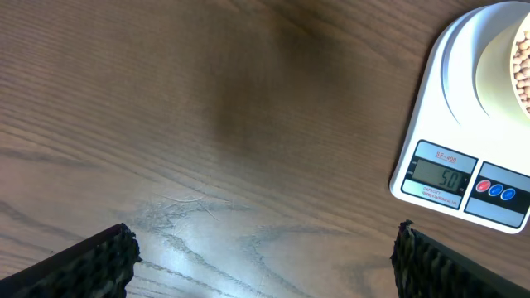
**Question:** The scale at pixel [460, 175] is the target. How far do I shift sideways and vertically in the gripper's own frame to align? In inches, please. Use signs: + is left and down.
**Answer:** -7.6, 2.7

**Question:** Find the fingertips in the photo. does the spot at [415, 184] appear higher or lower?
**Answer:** higher

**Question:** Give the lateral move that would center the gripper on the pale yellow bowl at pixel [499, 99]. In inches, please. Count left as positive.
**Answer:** -7.9

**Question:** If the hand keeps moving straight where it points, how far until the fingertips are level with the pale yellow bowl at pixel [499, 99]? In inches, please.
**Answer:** 6.1

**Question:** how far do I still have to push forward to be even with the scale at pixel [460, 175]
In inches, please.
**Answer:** 6.2

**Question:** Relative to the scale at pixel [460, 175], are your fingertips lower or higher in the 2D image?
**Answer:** lower

